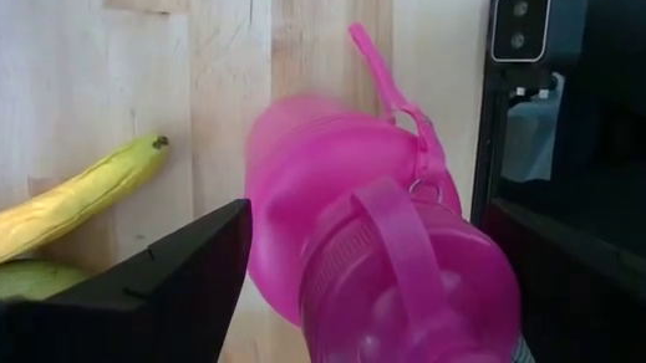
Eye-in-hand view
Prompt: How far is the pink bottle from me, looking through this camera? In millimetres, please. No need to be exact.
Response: Maybe 75 mm.

